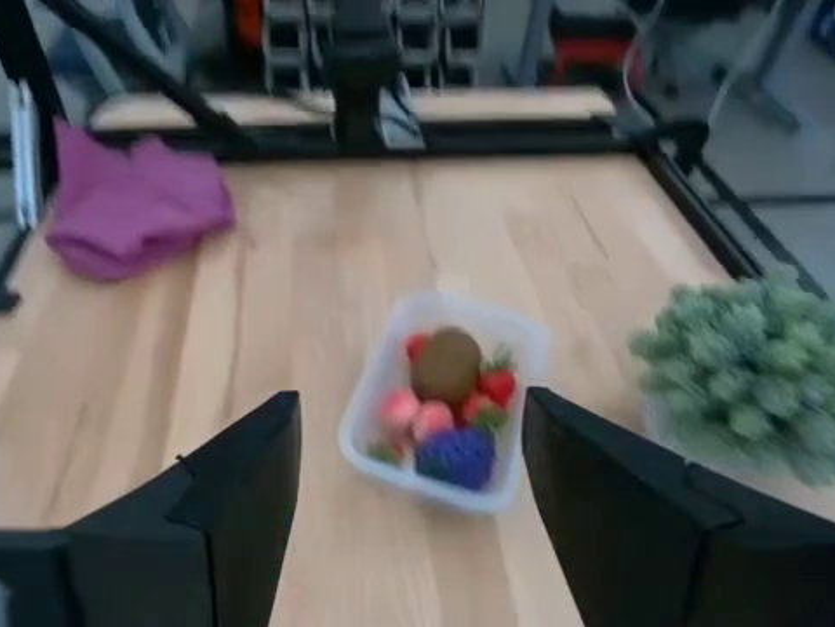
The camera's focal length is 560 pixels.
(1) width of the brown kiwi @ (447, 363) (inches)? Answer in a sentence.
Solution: Side to side, the width of the brown kiwi @ (447, 363) is about 1.9 inches.
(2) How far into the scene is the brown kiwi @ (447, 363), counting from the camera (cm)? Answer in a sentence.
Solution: The distance from the camera to the brown kiwi @ (447, 363) is 42.9 centimeters.
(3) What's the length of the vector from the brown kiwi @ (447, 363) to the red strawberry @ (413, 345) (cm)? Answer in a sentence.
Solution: The actual distance between the brown kiwi @ (447, 363) and the red strawberry @ (413, 345) is close to 4.4 centimeters.
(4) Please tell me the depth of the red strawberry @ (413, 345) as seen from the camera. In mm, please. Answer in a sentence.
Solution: From the viewpoint of this photo, the red strawberry @ (413, 345) is 465 millimeters away.
